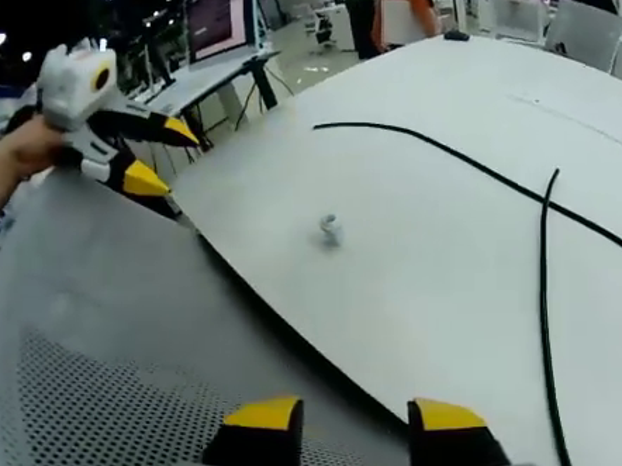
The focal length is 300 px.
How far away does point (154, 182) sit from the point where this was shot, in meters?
It's roughly 0.261 meters from the lens.

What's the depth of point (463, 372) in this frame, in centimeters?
The depth is 18.7 centimeters.

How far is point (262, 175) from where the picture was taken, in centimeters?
It's about 47.0 centimeters away.

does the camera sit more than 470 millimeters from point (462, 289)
no

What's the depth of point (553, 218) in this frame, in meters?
About 0.247 meters.

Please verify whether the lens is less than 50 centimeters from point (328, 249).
yes

